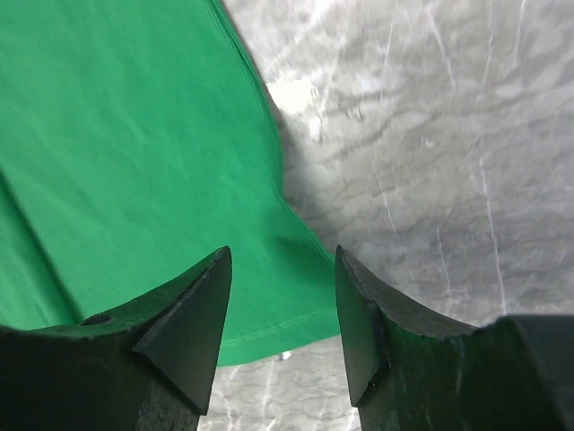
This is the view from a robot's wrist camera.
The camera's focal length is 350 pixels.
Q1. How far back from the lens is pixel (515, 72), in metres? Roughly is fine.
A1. About 0.14 m.

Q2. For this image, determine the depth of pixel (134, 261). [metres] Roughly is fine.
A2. 0.21 m, roughly.

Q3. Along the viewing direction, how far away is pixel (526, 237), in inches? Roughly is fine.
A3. 6 in or so.

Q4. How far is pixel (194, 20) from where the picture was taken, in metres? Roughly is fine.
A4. About 0.17 m.

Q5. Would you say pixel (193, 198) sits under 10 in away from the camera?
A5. yes

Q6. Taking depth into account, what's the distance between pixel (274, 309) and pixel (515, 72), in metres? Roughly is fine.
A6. Close to 0.16 m.

